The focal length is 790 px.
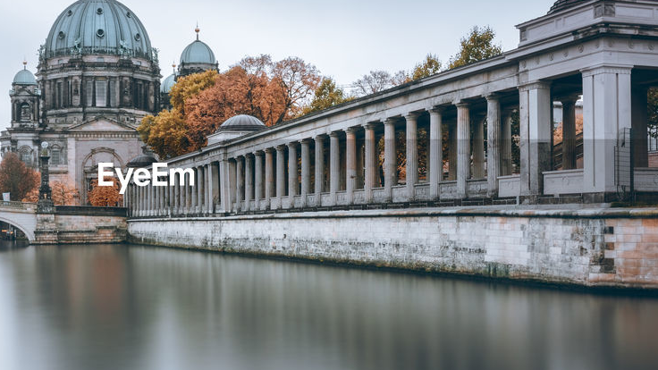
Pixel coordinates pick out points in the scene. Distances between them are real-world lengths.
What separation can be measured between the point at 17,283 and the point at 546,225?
19237mm

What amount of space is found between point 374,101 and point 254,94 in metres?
28.2

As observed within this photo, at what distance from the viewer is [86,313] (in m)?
19.1

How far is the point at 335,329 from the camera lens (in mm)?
15221

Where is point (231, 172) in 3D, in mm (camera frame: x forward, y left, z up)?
(53955, 6772, 897)

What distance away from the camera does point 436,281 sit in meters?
24.6

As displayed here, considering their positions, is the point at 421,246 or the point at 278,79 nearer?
the point at 421,246

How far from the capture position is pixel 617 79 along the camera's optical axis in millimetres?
21769

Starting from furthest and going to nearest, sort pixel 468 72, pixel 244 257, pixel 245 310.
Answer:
pixel 244 257, pixel 468 72, pixel 245 310

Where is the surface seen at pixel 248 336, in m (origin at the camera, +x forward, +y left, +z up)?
(14.80, 1.53, -2.85)

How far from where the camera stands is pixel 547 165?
24.5 metres

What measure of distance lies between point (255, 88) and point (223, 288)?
1475 inches

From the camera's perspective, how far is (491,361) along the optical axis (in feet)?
38.9

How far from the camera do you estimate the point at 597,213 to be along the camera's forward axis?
1999cm

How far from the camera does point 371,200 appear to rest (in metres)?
34.4

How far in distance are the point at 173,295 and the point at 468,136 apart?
1214 cm

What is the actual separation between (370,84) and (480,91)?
97.1 feet

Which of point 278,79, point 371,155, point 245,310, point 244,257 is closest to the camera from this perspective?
point 245,310

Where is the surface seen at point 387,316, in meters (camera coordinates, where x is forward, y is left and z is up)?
(16.74, -1.20, -2.76)

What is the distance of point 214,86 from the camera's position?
6506cm

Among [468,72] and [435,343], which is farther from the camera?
[468,72]

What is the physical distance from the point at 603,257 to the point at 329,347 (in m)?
9.40
